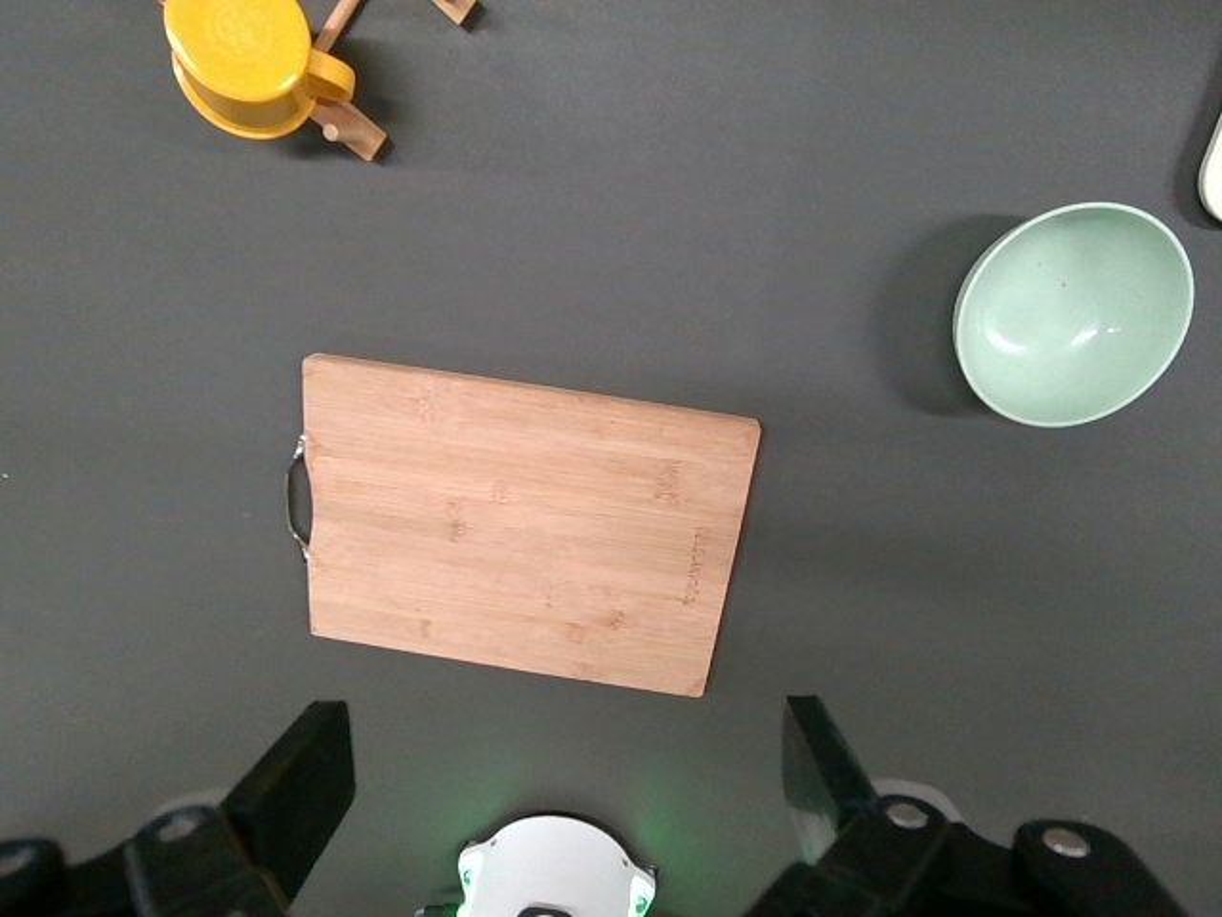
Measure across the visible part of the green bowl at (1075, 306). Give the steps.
True size ≈ 12.7 cm
Edge pixels: (1029, 222), (1121, 405)
Size in the image = √((1121 - 1029)² + (405 - 222)²) = 205 px
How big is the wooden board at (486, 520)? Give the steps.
True size ≈ 32.3 cm
Edge pixels: (313, 494), (731, 559)
Size in the image = √((731 - 313)² + (559 - 494)²) = 423 px
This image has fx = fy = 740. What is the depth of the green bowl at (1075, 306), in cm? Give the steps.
Depth = focal length · true size / size in the image = 740 · 12.7 / 205 = 45.8 cm
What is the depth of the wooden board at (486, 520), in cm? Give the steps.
Depth = focal length · true size / size in the image = 740 · 32.3 / 423 = 56.5 cm
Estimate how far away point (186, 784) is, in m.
0.697
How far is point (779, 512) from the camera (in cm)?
55.5
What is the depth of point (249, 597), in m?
0.616
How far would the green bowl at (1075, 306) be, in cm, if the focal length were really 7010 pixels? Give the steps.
Depth = focal length · true size / size in the image = 7010 · 12.7 / 205 = 434.3 cm
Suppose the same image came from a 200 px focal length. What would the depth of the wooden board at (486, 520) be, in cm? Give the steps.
Depth = focal length · true size / size in the image = 200 · 32.3 / 423 = 15.3 cm
